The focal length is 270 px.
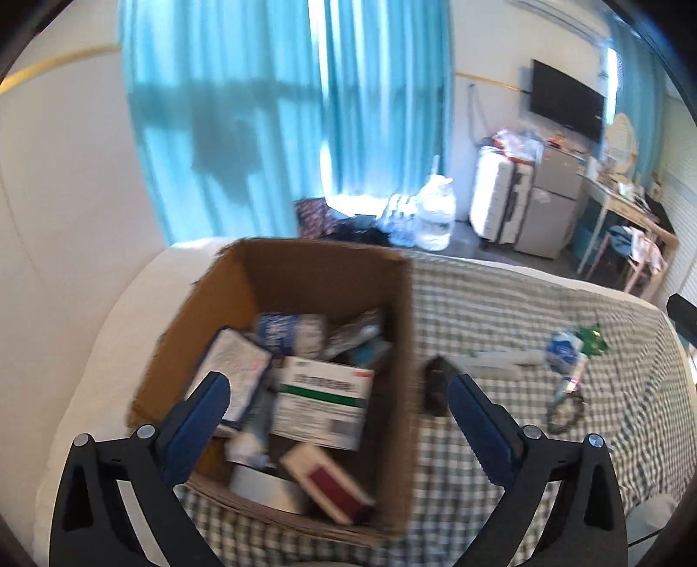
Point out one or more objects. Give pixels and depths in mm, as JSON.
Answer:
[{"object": "cardboard box", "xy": [405, 349], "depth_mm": 216}]

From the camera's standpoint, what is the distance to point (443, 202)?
4.496 feet

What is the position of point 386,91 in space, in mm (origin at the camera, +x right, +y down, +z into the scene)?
(334, -1447, 1453)

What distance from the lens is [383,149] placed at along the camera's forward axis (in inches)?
69.38

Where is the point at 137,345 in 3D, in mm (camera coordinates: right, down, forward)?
(-353, 82, 371)

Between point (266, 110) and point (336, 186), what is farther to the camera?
point (336, 186)

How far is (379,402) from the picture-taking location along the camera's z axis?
29.5 centimetres

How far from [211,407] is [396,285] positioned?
9.61 inches

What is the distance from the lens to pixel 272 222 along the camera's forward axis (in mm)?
1212

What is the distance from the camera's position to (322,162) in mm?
1851

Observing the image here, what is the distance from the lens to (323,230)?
5.224ft

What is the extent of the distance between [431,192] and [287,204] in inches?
31.70

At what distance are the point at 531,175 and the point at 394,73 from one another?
1134 millimetres

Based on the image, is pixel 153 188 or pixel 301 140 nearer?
pixel 153 188

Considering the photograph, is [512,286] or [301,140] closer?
[512,286]

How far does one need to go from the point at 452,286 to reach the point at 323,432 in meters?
0.327

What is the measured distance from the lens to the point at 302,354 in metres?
0.318

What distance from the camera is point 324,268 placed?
12.64 inches
